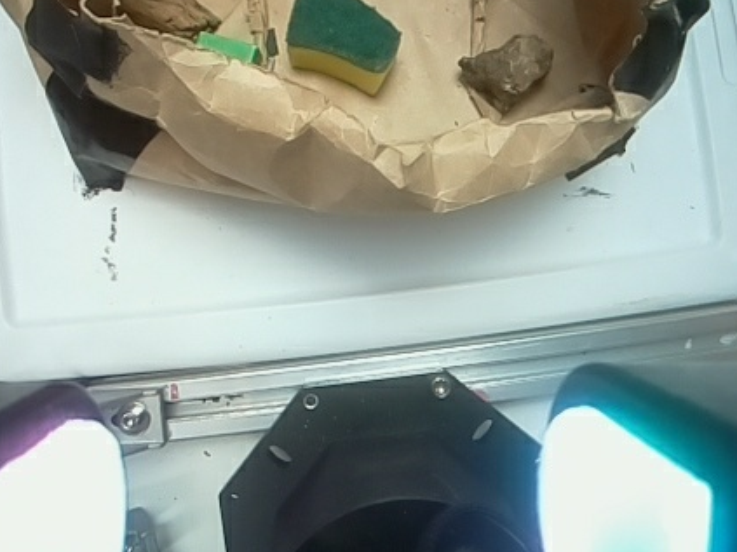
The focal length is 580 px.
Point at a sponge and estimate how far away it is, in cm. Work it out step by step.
Position in the image: (337, 37)
Edge pixels: (293, 8), (397, 46)
Size in pixels = √((397 − 293)² + (46 − 8)²) = 111 px
True size ≈ 5.0 cm
Distance = focal length × true size / size in pixels = 580 × 5.0 / 111 = 26.1 cm
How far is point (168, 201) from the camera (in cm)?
27.9
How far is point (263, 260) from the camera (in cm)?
27.6
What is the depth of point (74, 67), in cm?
17.8
